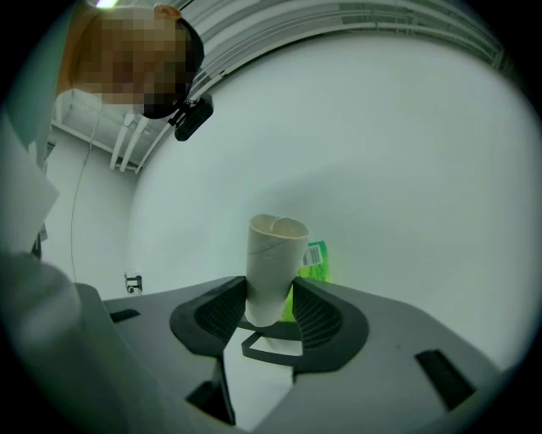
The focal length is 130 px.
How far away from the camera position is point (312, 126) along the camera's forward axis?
267mm

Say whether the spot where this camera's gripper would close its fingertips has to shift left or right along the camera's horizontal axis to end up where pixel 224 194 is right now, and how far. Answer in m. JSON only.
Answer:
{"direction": "left", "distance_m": 0.120}

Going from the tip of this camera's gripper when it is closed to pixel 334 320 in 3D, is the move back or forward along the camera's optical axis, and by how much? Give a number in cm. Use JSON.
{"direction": "back", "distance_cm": 5.2}

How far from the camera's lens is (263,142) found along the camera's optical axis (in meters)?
0.328

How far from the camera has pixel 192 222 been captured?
0.409 metres

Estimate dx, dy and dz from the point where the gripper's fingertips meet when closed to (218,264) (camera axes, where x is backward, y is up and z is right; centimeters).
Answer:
(-21.2, -7.8, -12.7)

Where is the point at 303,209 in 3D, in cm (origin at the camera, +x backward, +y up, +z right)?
(-24.5, 1.0, 6.7)

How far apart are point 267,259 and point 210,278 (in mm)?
322

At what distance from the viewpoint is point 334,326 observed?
5.3 cm

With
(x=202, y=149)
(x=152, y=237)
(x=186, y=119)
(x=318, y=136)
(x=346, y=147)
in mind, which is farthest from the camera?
(x=152, y=237)

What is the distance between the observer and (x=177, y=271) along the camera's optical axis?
41.2 cm

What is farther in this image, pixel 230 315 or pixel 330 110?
pixel 330 110

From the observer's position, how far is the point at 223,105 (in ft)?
1.713

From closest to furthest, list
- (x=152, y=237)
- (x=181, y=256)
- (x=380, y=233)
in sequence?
(x=380, y=233) < (x=181, y=256) < (x=152, y=237)

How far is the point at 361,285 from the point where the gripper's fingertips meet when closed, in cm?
18.7

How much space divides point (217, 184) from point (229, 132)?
8.44 inches

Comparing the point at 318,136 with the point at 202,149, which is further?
the point at 202,149

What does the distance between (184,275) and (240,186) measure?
37.7 cm

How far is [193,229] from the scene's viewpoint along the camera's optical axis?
0.400 metres

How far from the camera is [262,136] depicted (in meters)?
0.336

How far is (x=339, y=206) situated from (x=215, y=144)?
0.487 meters

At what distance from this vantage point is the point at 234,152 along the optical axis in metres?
0.379

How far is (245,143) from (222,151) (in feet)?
0.343

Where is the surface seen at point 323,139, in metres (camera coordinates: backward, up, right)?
(-0.249, 0.168, 0.122)

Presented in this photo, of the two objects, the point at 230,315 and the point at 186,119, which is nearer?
the point at 230,315

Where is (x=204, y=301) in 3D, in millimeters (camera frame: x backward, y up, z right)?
(-61, -49, -37)

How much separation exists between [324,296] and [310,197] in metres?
0.201
